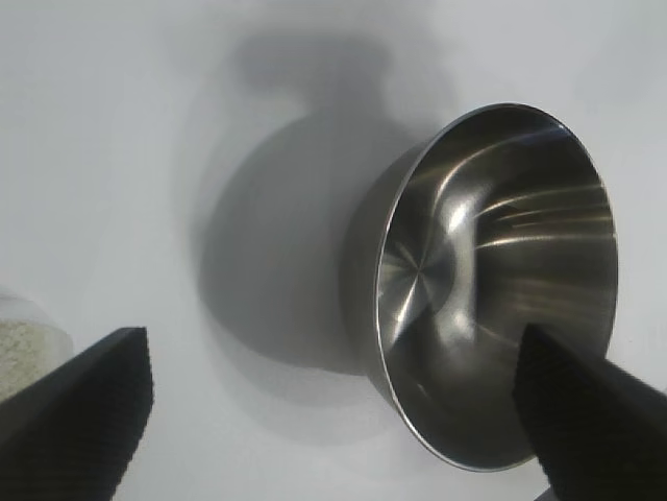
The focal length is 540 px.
Distance of the rice from the lens (inches)? Use a full sentence.

The rice sits 10.3 in from the camera.

Find a bowl and give the pixel.

[500, 283]

